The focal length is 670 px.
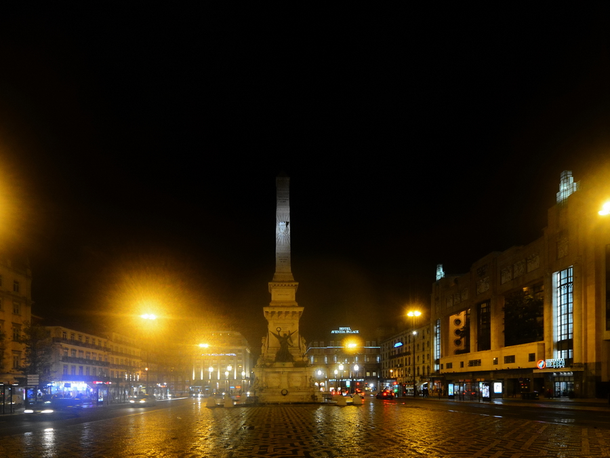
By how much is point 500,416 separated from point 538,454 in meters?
18.4

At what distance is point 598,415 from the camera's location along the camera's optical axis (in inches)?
1371

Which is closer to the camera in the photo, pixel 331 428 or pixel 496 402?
pixel 331 428

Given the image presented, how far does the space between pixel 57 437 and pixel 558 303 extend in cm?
6303

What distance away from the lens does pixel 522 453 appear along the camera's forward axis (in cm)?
1529

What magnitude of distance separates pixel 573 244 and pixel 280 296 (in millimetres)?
31074

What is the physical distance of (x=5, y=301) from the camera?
2658 inches

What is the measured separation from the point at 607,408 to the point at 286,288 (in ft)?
106

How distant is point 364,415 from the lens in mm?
34367

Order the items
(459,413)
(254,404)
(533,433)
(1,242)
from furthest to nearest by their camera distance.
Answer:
(1,242)
(254,404)
(459,413)
(533,433)

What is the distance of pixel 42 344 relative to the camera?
68.4m

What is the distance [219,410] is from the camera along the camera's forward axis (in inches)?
1842

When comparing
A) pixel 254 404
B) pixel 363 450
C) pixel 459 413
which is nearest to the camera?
pixel 363 450

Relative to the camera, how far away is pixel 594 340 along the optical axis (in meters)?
66.0

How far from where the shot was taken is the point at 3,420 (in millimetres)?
37132

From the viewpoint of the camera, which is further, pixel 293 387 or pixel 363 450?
pixel 293 387

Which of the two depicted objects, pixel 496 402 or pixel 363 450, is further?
pixel 496 402

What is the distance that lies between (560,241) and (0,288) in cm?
5930

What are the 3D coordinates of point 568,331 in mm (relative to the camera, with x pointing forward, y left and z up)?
(71723, -28260, -10961)

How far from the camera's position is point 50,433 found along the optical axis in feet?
79.4

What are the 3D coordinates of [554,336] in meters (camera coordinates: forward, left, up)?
(74.15, -27.65, -11.94)

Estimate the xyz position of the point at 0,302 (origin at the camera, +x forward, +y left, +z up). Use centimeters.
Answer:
(6638, 3063, -736)

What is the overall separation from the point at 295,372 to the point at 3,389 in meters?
25.6
